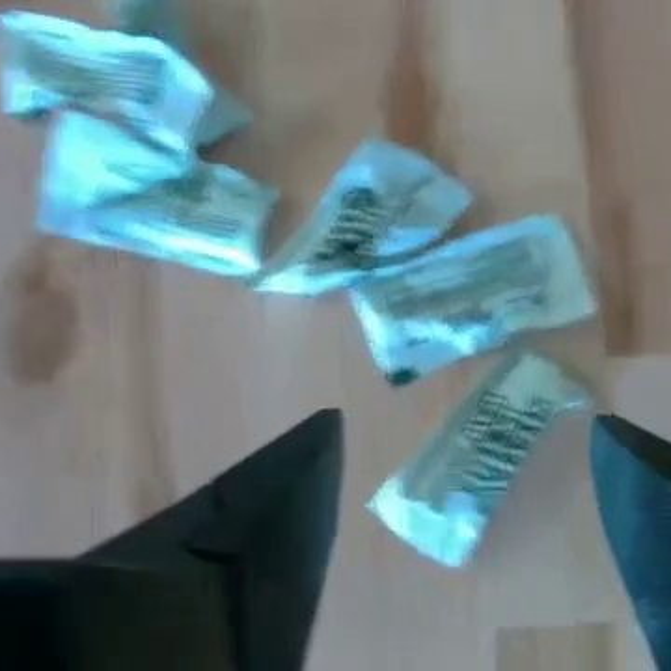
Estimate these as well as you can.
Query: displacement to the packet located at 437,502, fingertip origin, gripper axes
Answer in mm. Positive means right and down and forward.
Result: [-7, 32, 29]
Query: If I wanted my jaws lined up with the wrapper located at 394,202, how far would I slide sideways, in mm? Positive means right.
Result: -18
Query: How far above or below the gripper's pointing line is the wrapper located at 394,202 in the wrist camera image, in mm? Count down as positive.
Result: -34
